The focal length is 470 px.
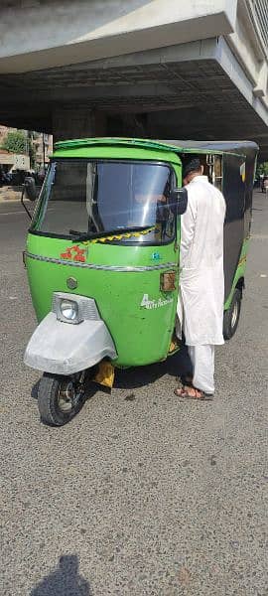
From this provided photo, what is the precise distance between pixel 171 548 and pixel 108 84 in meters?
21.9

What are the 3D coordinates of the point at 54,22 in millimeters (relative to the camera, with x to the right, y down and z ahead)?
(-2737, -9434, 16234)

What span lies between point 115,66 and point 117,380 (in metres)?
16.4

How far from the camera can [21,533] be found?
8.03 feet

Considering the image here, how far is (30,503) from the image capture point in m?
2.66

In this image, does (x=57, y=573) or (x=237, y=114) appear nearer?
(x=57, y=573)

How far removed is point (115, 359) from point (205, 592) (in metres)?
1.70

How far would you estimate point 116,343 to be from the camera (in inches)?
136

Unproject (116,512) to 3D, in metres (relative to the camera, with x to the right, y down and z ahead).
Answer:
(-0.10, 1.18, 2.61)

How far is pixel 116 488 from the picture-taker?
111 inches

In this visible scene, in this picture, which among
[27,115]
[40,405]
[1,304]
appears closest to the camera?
[40,405]

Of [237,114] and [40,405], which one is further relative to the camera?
[237,114]

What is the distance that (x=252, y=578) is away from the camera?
87.7 inches

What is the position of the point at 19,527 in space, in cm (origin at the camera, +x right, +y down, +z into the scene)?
(-60, 121, 249)

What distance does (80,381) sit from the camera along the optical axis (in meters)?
3.58

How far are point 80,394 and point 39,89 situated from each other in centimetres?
2301

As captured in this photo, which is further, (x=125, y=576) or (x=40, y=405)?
(x=40, y=405)

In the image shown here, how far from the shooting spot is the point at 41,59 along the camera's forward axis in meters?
17.6

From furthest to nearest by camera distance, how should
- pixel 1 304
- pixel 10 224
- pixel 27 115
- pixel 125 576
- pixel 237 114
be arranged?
pixel 27 115 > pixel 237 114 > pixel 10 224 > pixel 1 304 > pixel 125 576

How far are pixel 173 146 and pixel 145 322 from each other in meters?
1.28

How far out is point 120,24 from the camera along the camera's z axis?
15.2m

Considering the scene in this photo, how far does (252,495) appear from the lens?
9.14 ft

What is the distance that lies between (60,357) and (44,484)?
0.77m
